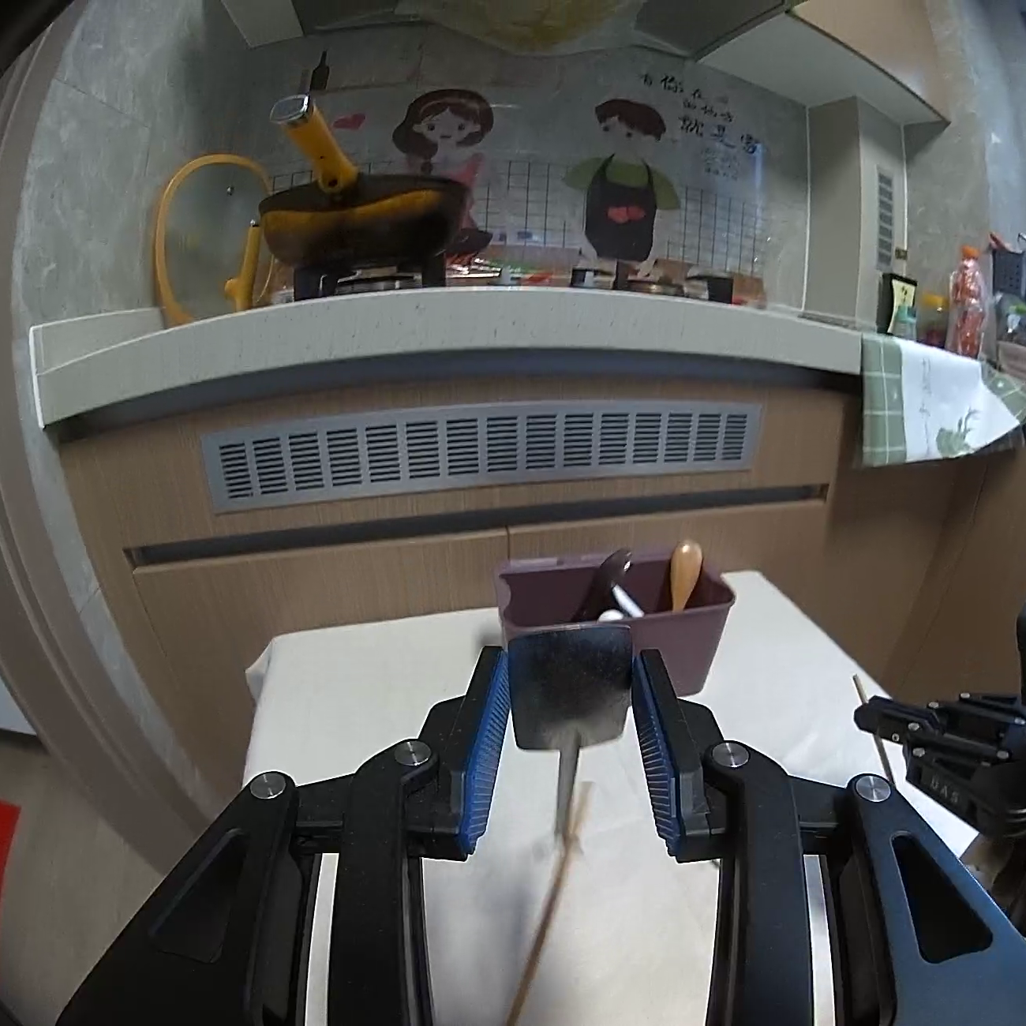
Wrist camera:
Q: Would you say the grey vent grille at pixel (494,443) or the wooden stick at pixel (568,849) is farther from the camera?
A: the grey vent grille
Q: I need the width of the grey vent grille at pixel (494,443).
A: 3.0 in
